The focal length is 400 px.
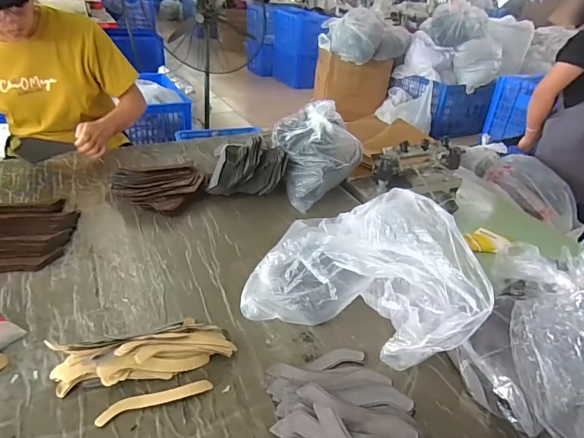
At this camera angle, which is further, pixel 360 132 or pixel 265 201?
pixel 360 132

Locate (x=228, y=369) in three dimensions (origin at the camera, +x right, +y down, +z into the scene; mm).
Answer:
(-94, 223, 586)

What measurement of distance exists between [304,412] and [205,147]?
0.898 metres

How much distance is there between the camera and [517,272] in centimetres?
70.9

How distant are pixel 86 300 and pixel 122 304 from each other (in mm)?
62

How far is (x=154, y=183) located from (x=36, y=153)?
1.127ft

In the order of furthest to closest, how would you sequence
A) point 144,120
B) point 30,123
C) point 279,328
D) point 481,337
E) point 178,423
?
point 144,120
point 30,123
point 279,328
point 481,337
point 178,423

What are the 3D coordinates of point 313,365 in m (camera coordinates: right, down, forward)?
(0.034, 0.222, 0.597)

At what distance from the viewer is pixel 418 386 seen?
57.1 cm

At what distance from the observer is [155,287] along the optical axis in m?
0.718

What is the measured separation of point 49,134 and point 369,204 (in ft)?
3.142

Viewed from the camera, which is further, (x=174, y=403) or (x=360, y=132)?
(x=360, y=132)

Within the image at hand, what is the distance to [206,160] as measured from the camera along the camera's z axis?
3.765 ft

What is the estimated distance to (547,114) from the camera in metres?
1.589

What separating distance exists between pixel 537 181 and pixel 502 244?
647 mm

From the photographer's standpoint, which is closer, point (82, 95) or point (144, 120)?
point (82, 95)

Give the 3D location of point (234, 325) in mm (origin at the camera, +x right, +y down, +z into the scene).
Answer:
(-95, 176, 656)

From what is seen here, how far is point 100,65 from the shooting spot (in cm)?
112.0

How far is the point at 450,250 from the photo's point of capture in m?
0.542

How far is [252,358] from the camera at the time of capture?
60.3 cm

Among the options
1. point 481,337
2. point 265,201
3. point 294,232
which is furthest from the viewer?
point 265,201

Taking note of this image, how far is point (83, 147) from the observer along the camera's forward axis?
0.998 m

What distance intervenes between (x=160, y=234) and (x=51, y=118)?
1.872 ft
